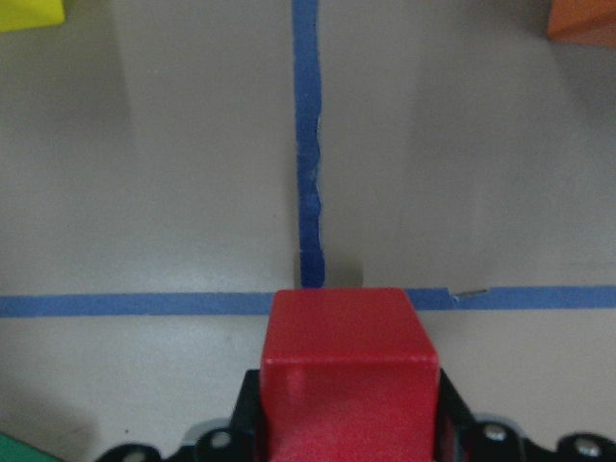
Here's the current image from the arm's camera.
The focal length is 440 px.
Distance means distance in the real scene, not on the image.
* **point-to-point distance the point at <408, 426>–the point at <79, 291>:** 14.3 cm
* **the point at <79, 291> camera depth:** 18.7 cm
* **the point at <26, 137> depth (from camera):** 17.1 cm
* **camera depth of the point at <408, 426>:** 12.3 cm
